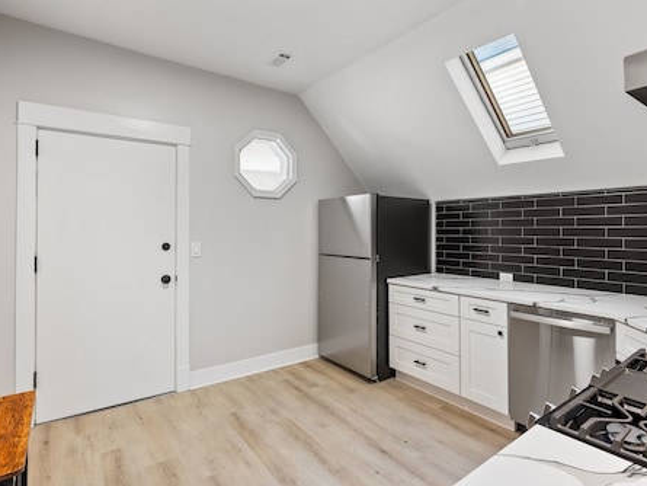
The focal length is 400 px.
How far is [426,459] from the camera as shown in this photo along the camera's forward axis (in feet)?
7.13

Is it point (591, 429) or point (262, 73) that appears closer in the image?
point (591, 429)

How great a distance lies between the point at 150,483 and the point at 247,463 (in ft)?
1.55

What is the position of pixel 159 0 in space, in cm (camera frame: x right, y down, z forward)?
(-93, -140, 240)

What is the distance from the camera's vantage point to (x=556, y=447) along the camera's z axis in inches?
25.8

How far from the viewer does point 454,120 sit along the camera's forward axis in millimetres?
2874

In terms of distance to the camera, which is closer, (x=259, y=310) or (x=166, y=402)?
(x=166, y=402)

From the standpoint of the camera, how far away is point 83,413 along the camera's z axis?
115 inches

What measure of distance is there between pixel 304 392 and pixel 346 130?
91.9 inches

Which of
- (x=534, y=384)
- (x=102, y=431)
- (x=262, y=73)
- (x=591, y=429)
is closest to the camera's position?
(x=591, y=429)

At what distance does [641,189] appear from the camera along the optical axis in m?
2.32

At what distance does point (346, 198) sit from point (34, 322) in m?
2.36

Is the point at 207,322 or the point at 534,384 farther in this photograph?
the point at 207,322

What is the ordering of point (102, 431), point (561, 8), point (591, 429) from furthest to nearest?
1. point (102, 431)
2. point (561, 8)
3. point (591, 429)

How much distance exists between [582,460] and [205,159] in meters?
3.22

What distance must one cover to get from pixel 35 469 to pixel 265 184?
243 cm

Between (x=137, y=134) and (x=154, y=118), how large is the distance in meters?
0.20

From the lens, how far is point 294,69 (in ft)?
10.6

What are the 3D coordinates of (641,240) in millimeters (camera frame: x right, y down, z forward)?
(2029, -14, 2330)

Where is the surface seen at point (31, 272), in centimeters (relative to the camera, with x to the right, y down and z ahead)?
(-183, 19, 275)

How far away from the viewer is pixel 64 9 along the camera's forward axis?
2557 mm

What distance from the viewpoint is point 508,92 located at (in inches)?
105

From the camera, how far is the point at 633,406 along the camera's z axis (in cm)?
81
